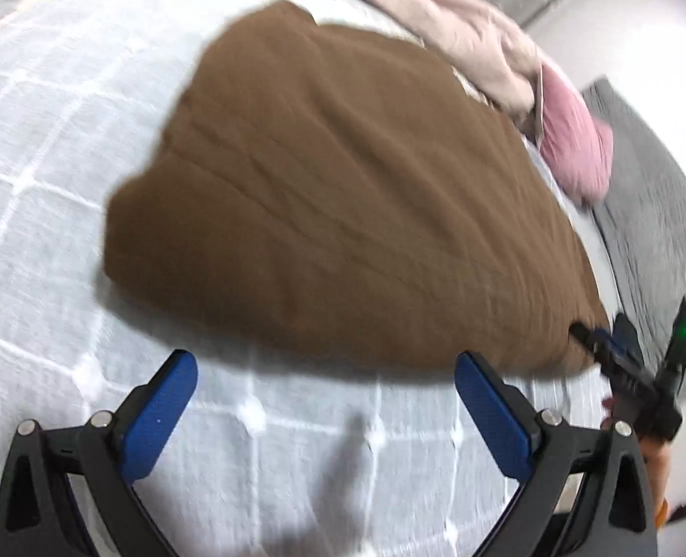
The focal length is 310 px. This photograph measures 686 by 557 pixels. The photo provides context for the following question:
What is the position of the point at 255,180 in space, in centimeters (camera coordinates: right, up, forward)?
(-3.1, 3.4, 10.1)

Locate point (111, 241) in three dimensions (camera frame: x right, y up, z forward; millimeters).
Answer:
(-79, 12, 83)

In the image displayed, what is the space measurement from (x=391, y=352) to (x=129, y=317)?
11.0 cm

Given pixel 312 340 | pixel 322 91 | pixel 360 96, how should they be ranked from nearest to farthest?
pixel 312 340 < pixel 322 91 < pixel 360 96

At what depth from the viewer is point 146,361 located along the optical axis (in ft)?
0.319

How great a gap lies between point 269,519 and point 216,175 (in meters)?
0.137

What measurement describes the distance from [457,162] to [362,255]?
128 mm

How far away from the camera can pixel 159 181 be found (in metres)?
0.085

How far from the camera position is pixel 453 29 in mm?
589

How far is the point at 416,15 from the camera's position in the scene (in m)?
0.561

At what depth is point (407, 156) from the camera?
0.151 m

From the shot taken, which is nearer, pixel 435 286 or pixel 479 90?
pixel 435 286

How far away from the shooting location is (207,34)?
0.185 metres

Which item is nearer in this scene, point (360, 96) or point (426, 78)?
point (360, 96)

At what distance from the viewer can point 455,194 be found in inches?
6.73

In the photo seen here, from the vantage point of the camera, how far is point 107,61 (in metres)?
0.123

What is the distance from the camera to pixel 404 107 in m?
0.187

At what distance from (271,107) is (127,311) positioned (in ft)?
0.346

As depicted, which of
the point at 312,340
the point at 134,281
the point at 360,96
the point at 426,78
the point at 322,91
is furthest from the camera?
the point at 426,78

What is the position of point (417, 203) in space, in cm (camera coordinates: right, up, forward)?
(3.6, 3.6, 14.3)

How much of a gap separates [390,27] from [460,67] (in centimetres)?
25.1

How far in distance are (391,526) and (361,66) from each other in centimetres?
28.8

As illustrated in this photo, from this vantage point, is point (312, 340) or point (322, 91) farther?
point (322, 91)
